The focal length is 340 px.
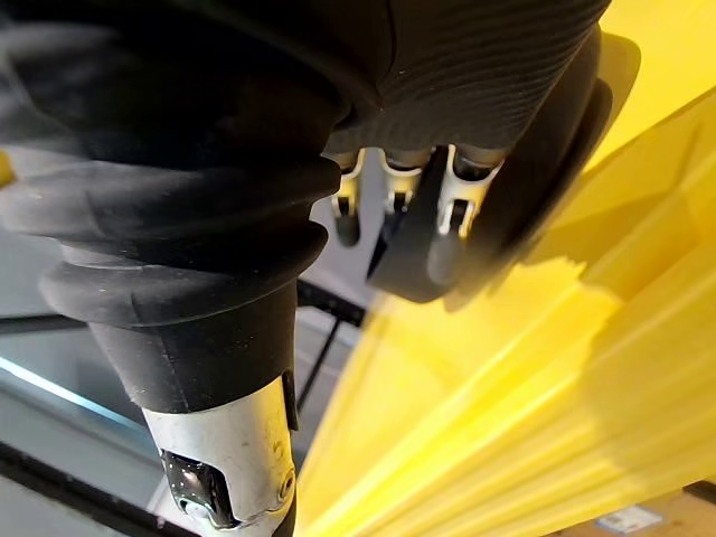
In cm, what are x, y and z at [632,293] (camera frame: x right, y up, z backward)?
(6.0, -0.2, -7.2)

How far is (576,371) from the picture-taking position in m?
0.069

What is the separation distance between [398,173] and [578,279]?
8.2cm

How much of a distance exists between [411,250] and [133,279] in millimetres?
135

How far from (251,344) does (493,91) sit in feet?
0.245

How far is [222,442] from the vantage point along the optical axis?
0.267 ft

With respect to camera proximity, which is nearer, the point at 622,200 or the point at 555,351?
the point at 555,351

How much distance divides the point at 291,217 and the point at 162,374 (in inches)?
1.65

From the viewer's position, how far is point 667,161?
108 mm

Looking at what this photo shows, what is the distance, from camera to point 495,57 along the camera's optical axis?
0.207 ft

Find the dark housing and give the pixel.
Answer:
(526, 214)

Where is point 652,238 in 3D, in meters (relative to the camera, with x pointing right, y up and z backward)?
(0.088, 0.013, -0.097)

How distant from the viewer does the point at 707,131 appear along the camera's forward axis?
100 mm

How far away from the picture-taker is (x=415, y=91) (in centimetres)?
7.1

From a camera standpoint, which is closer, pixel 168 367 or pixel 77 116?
pixel 77 116

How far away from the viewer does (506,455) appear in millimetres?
99

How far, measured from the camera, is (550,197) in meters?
0.155

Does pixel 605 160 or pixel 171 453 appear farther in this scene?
pixel 605 160
